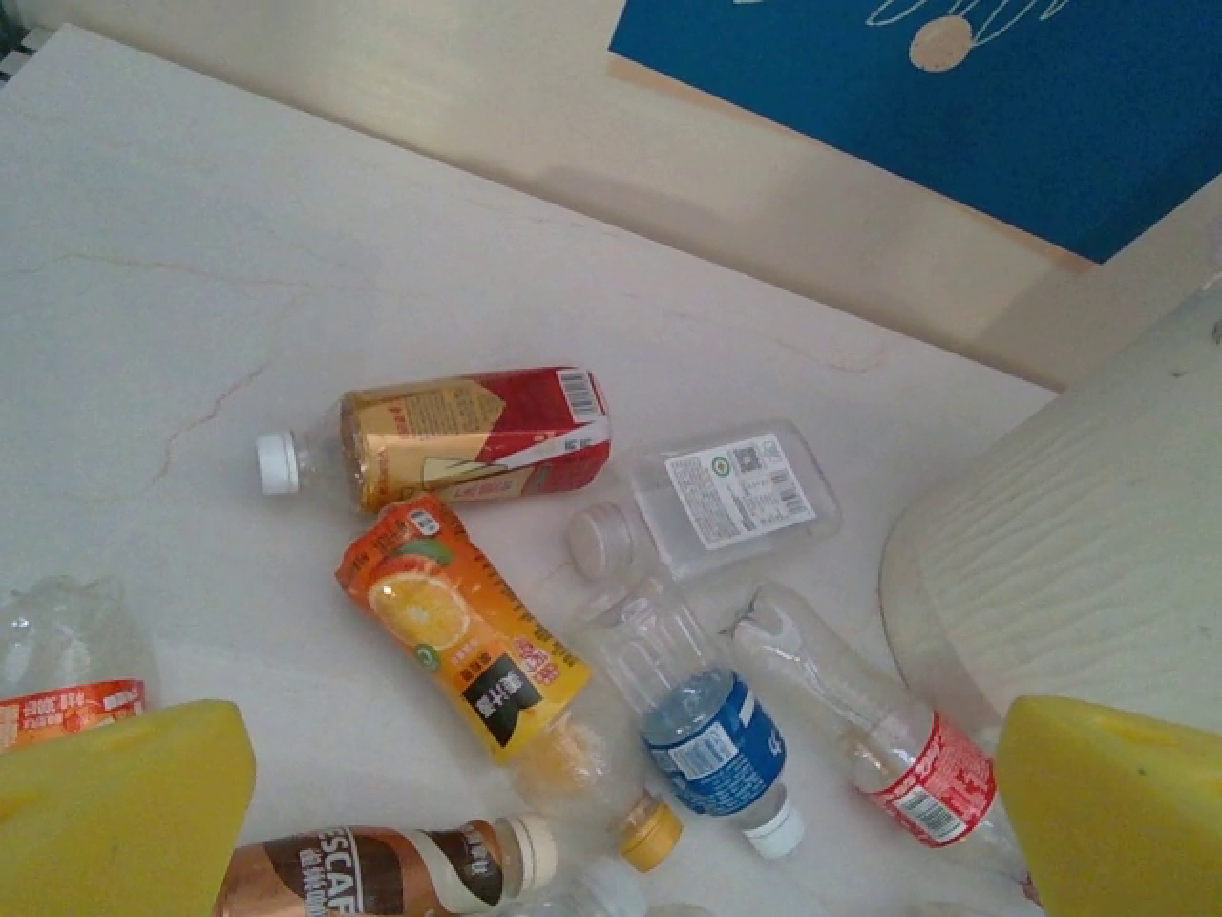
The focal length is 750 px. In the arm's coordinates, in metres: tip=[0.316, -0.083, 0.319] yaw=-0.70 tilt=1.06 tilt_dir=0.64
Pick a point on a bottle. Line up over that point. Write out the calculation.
Bottle: at (472, 868)
Spot straight below the gripper: (385, 870)
Offset right in the picture ≈ 0.037 m
Offset up in the picture ≈ 0.003 m
Picture right, in the arm's axes = (cos(yaw), sin(yaw)) = (cos(-0.70), sin(-0.70)) = (0.765, -0.644)
Picture up, in the arm's axes = (-sin(yaw), cos(yaw)) = (0.644, 0.765)
Move = offset right × picture right + offset up × picture up = 0.037 × (0.765, -0.644) + 0.003 × (0.644, 0.765) = (0.030, -0.022) m
Goal = tip + move = (0.316, -0.083) + (0.030, -0.022) = (0.346, -0.105) m
Length of the move = √(0.030² + (-0.022)²) = 0.037 m
Lined up to begin with (within 0.02 m)? 0.037 ≥ 0.02, so no
